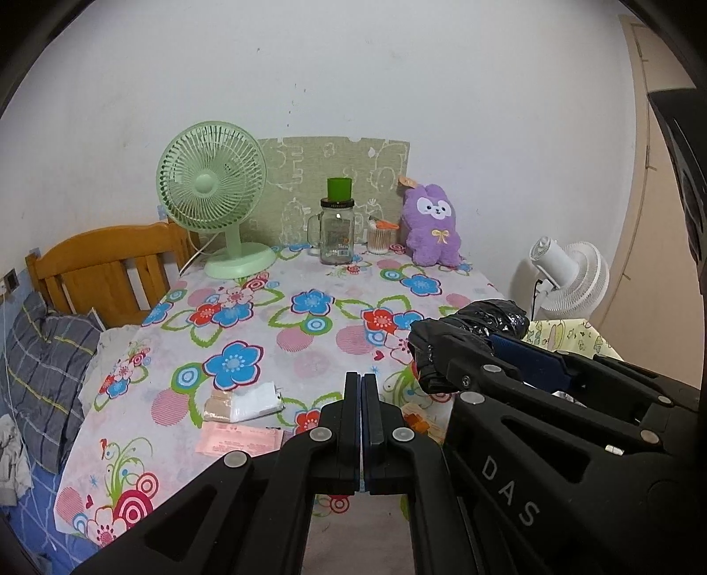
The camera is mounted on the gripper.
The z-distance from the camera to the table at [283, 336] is 38.1 cm.
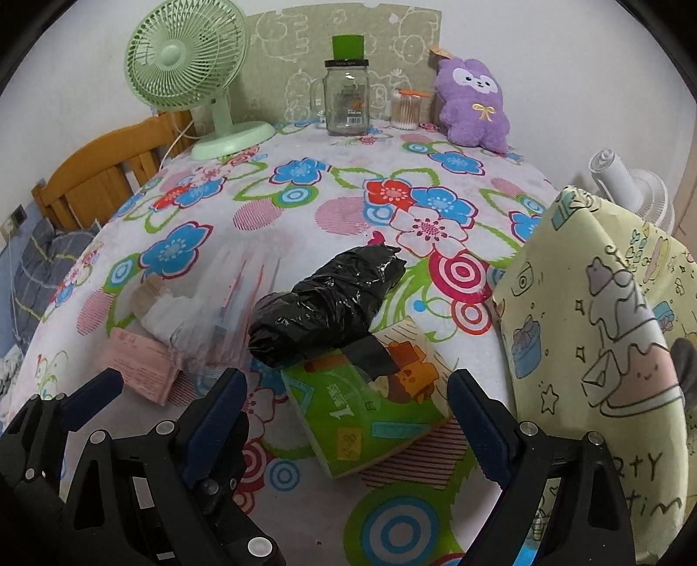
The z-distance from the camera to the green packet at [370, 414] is 10.4 cm.
